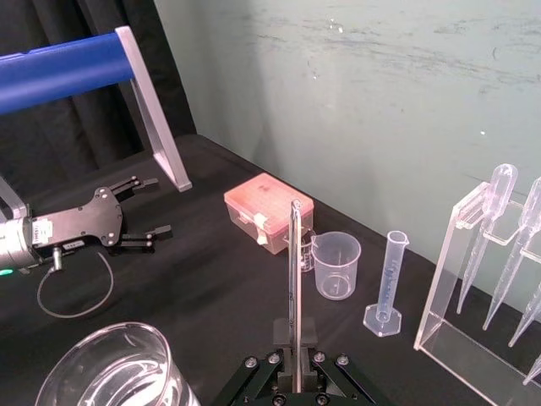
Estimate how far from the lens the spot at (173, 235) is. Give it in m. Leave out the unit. 0.536
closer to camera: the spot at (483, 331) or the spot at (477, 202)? spot at (477, 202)
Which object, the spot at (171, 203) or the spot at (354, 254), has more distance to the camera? spot at (171, 203)
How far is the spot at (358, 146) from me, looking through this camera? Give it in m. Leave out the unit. 0.803
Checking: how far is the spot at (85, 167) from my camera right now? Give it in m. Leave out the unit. 1.112
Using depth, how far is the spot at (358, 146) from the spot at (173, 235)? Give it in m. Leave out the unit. 0.493
